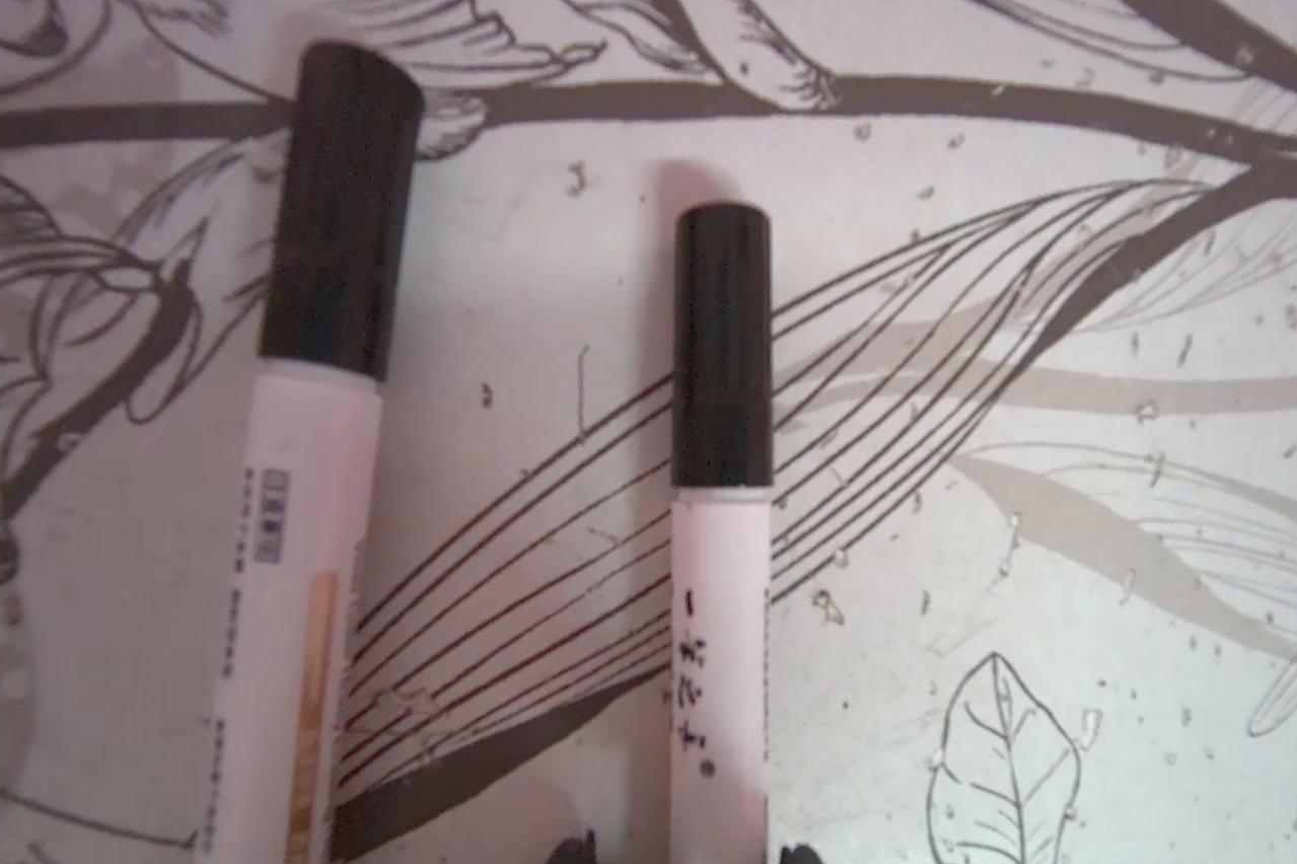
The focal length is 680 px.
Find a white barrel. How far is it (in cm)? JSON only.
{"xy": [718, 773], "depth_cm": 8.9}
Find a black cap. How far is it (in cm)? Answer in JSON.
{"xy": [360, 100], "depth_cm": 8.0}
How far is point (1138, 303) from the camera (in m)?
0.12
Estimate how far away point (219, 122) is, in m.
0.08
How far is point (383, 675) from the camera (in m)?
0.09
